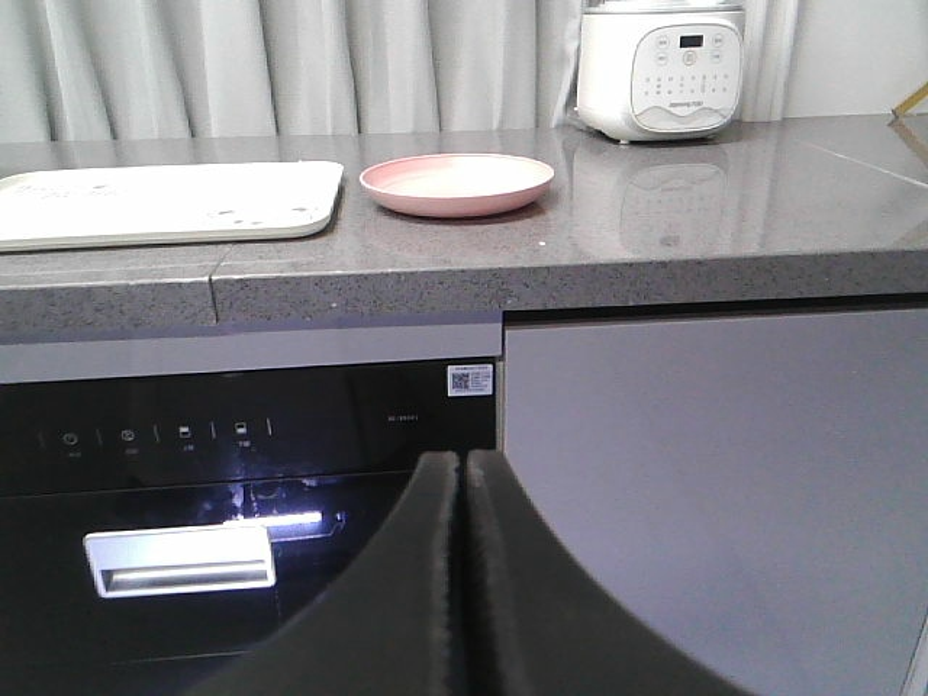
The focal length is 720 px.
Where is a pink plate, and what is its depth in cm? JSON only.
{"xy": [429, 184], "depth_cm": 77.7}
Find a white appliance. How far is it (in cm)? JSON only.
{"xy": [659, 79], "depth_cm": 93.1}
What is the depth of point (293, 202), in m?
0.732
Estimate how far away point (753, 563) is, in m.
0.727
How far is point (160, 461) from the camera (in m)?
0.632
